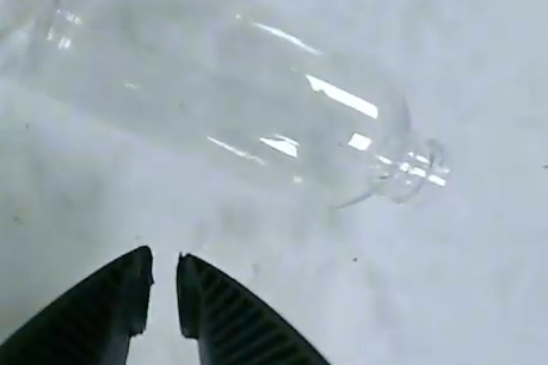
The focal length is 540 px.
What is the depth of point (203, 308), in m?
0.116
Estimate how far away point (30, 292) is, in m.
0.155
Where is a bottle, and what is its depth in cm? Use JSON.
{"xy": [145, 47], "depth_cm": 16.8}
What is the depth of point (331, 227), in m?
0.181
